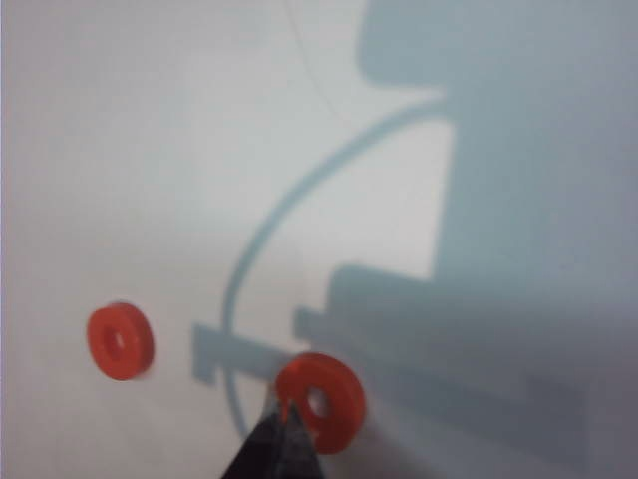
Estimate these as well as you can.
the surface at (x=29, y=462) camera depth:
7.3 inches.
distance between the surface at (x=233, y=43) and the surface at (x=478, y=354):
3.7 inches.
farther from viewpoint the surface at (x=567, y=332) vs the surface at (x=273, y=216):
The surface at (x=273, y=216).
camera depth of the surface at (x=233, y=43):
4.4 inches.
